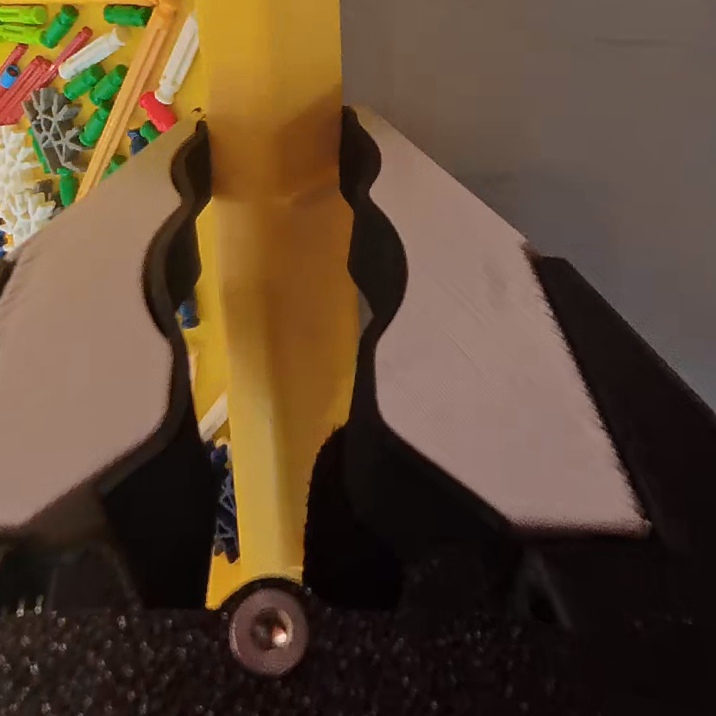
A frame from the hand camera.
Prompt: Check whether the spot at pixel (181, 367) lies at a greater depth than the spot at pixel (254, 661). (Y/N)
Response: Y.

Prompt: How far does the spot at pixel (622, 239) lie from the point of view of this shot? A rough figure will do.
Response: About 19 centimeters.

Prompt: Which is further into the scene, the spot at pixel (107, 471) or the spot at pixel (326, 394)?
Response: The spot at pixel (326, 394).

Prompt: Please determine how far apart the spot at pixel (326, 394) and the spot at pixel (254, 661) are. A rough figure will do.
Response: About 10 centimeters.

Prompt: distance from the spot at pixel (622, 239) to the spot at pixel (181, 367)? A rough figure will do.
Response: About 15 centimeters.

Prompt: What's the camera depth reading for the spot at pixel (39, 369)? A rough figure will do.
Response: About 8 centimeters.

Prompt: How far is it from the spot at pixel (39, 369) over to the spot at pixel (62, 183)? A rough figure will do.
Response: About 17 centimeters.

